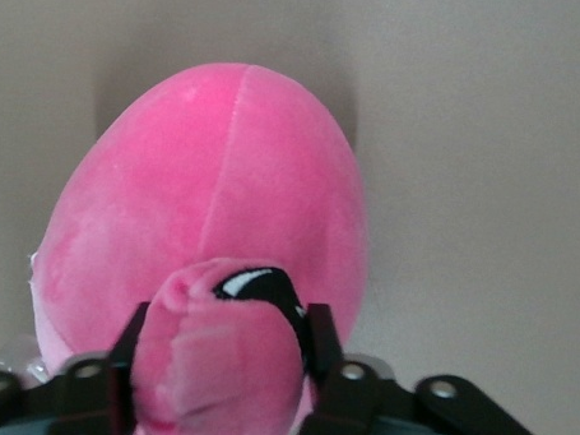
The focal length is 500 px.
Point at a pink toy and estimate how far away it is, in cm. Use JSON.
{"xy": [221, 188], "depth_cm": 17.3}
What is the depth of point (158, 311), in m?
0.132
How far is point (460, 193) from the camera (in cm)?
28.5
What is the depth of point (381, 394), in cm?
11.1
